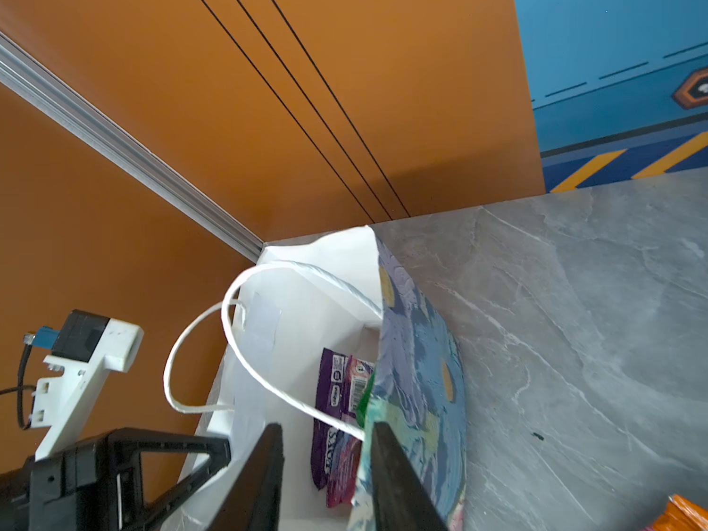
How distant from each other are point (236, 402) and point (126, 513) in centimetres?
9.0

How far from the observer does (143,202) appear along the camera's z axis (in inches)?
23.08

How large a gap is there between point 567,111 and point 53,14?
63.9 cm

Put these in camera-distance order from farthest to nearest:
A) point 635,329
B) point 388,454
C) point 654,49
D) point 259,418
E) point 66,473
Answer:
1. point 635,329
2. point 654,49
3. point 259,418
4. point 66,473
5. point 388,454

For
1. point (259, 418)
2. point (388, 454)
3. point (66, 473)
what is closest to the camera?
point (388, 454)

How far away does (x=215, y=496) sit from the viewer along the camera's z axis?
231mm

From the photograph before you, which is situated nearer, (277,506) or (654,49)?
(277,506)

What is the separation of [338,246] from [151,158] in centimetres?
52.7

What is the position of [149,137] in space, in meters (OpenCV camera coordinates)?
(-0.370, -0.215, 0.538)

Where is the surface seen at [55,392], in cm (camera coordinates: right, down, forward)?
(-20.4, 8.1, 20.0)

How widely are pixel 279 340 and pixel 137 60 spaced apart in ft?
1.35

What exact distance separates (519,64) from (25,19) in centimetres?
62.2

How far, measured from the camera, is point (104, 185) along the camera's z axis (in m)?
0.53

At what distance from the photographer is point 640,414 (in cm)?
32.7

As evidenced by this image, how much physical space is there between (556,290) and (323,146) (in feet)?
1.18

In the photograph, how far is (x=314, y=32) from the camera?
1.115ft

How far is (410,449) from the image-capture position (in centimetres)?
20.8

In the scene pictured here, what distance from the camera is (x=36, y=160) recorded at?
1.495ft

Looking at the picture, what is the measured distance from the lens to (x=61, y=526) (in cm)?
16.0

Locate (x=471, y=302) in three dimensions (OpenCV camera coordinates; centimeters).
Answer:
(16.1, 4.7, 45.8)

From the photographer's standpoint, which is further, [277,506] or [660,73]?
[660,73]

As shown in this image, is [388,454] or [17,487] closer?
[388,454]

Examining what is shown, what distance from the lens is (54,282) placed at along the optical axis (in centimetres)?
46.8
